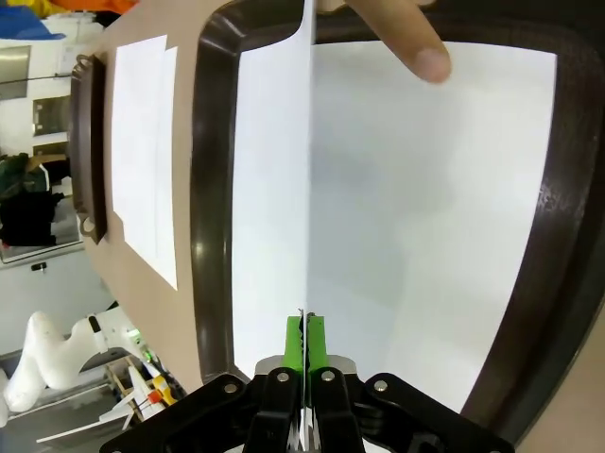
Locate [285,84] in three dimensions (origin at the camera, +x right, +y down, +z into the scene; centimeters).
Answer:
(-1.2, -10.0, 21.2)

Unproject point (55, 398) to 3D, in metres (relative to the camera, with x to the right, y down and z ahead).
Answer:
(-2.846, 1.877, 2.817)

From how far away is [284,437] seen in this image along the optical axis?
0.073 m

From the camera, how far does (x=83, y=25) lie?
9.111 feet

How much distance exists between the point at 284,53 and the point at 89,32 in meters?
4.247

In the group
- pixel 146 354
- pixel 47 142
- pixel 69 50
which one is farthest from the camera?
pixel 47 142

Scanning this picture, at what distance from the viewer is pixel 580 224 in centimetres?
11.0

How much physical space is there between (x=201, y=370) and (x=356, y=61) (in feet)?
1.094

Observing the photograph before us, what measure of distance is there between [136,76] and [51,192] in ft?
12.106

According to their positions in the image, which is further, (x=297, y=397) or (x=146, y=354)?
(x=146, y=354)

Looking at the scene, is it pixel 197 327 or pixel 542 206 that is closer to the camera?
pixel 542 206

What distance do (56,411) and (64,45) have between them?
4075mm

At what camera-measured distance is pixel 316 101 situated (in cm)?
19.8

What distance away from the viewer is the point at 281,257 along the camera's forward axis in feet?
0.814

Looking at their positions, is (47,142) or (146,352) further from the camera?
(47,142)

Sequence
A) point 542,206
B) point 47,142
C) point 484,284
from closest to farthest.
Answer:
point 542,206
point 484,284
point 47,142

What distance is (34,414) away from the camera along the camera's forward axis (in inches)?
98.29

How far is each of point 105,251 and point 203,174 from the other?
564 millimetres

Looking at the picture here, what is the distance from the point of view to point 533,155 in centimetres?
12.1

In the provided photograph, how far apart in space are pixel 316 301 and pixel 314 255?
0.108ft

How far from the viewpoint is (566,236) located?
115mm

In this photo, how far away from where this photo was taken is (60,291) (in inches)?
139.58

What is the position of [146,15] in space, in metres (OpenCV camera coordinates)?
(-0.216, -0.300, 0.362)
